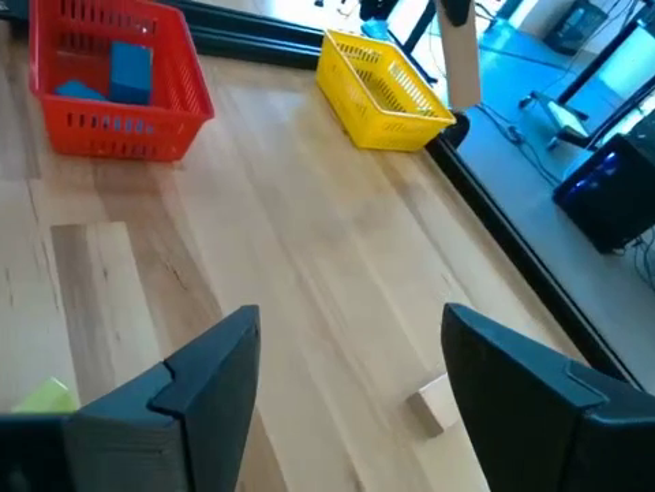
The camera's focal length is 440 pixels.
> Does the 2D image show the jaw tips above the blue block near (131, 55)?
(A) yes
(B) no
(B)
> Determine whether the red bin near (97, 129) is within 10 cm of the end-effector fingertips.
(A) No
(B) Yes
(A)
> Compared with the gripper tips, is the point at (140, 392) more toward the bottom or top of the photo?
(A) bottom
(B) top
(A)
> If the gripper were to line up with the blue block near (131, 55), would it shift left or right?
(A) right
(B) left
(B)
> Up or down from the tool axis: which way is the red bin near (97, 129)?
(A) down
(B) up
(B)
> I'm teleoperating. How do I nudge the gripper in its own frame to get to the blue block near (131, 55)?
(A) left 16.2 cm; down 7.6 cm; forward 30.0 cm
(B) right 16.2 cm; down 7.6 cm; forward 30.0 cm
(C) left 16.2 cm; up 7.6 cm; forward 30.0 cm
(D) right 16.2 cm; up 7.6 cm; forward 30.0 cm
(C)
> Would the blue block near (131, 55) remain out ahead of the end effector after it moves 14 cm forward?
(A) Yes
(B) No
(A)
